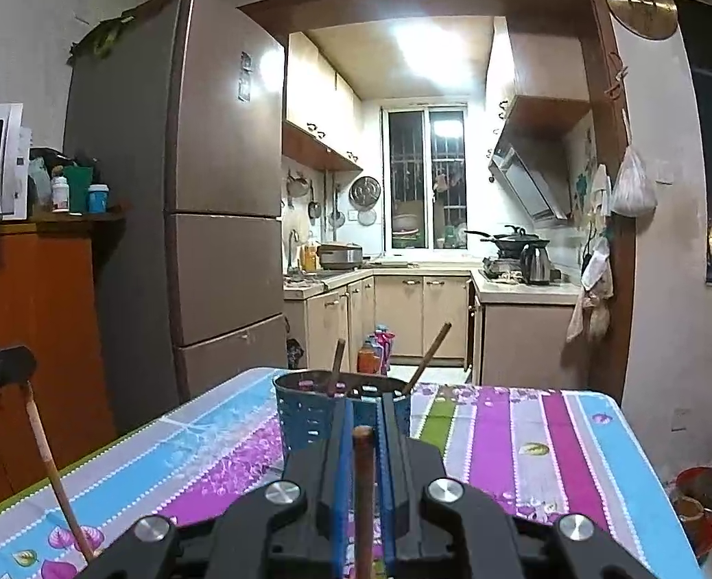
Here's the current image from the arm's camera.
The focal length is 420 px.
So which is further, pixel (301, 5) or pixel (81, 89)? -> Pixel (301, 5).
What depth does the camera see pixel (492, 368) at? Use cm. -> 179 centimetres.
I'd like the distance from the camera to pixel (156, 362). Use cm. -> 108 centimetres.
I'd like the distance from the camera to pixel (567, 93). Use cm. -> 156 centimetres.
Depth to pixel (641, 130), please. Use cm. -> 125 centimetres.
depth from camera for pixel (394, 293)
Use cm. -> 334 centimetres.
Estimate how far pixel (81, 89) lies from pixel (567, 93) in the physical scene. Use cm. -> 195 centimetres.
Find the real distance, not the image one, between pixel (156, 362) and pixel (492, 368). Use cm. -> 137 centimetres.
